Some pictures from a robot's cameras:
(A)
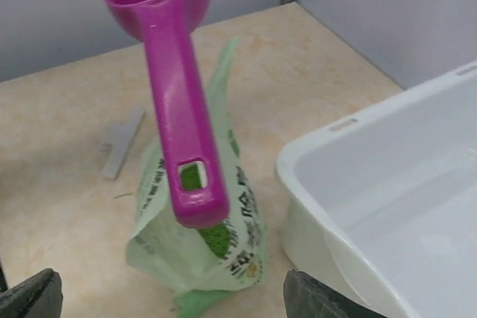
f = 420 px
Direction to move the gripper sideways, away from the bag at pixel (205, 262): left.
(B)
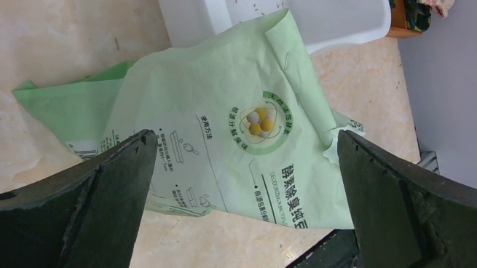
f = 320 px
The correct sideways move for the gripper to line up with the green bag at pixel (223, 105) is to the left.
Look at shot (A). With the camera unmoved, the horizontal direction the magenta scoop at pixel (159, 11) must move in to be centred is right.
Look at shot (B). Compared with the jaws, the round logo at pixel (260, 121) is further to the right in the image.
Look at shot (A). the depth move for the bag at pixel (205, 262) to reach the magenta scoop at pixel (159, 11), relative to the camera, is closer
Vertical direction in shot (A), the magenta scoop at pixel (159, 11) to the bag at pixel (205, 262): down.
